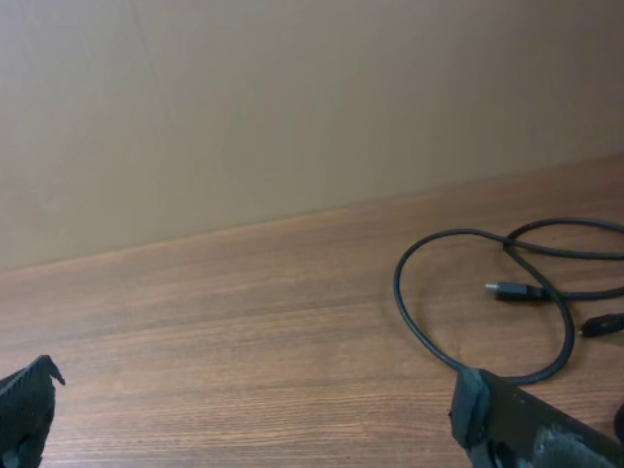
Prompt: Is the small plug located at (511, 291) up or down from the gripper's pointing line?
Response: down

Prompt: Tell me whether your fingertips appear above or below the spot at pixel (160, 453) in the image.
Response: above

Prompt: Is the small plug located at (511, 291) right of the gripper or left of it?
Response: right

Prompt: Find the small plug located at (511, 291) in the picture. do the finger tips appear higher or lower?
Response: lower

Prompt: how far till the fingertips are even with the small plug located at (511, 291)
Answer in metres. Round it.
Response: 0.23 metres

